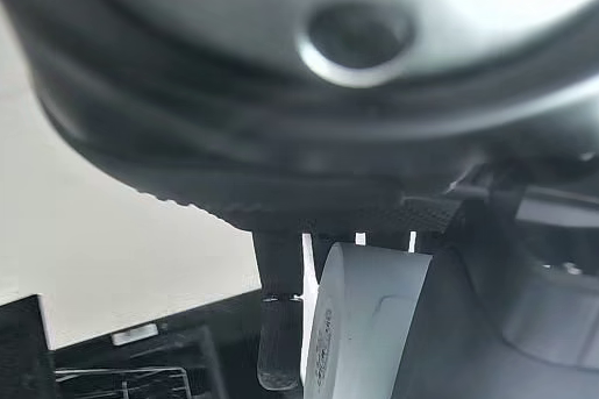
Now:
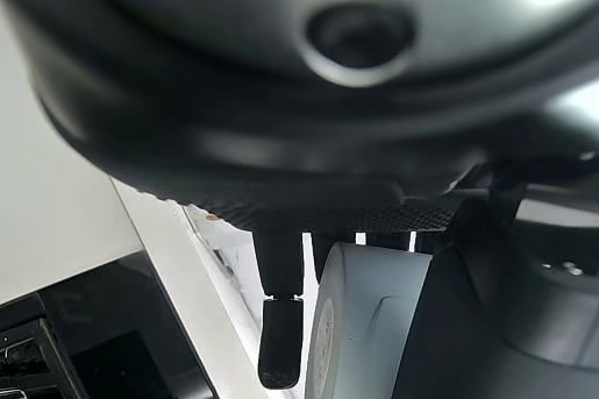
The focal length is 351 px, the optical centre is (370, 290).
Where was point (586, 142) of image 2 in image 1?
on the gripper
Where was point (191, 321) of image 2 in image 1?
hidden
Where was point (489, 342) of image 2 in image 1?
on the gripper
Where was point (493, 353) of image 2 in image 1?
on the gripper
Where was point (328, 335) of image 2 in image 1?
on the gripper
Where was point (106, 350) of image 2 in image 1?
[240, 353]
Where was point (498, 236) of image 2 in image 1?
on the gripper
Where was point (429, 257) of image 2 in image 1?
on the gripper
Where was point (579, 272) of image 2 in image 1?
on the gripper
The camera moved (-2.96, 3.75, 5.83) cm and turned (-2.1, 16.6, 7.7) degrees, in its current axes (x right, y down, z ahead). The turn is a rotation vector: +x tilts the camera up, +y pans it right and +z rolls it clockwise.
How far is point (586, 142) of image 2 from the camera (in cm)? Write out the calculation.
In image 1: it moves with the camera, so can't triangulate
Estimated depth ≈ 5.4 cm
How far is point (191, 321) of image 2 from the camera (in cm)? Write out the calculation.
In image 1: hidden, so can't triangulate
Estimated depth ≈ 30.8 cm
